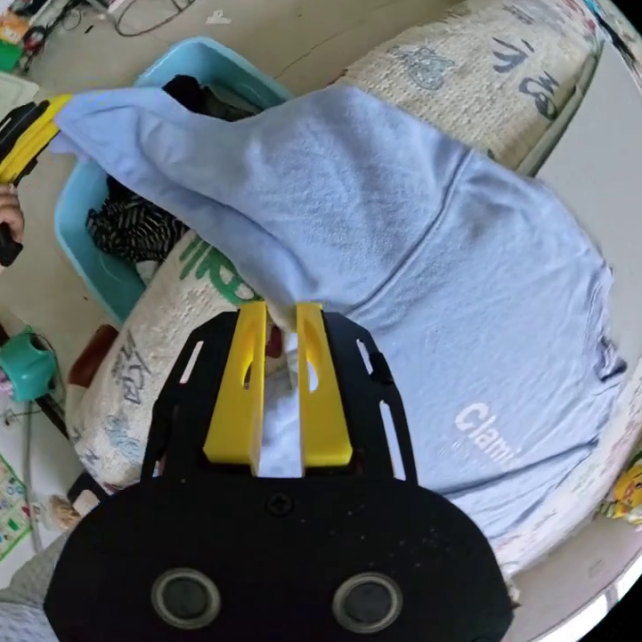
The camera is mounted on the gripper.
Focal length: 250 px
I need to know which of the spot at column 462, row 472 and the spot at column 118, row 368 is farther from the camera.
A: the spot at column 462, row 472 B: the spot at column 118, row 368
A
Give the depth of the spot at column 469, row 503 relative to the camera.
A: 13.2 centimeters B: 28.9 centimeters C: 62.9 centimeters
B
Give the depth of the spot at column 328, row 436 relative to the camera.
A: 4.3 centimeters B: 6.6 centimeters
B
Tell me the distance from the viewpoint to the spot at column 420, row 459.
A: 25.8 centimeters B: 16.5 centimeters
A
What's the spatial distance between the spot at column 462, row 472 and the spot at column 420, row 459?
A: 2.5 centimeters B: 4.6 centimeters C: 8.2 centimeters D: 14.9 centimeters
C
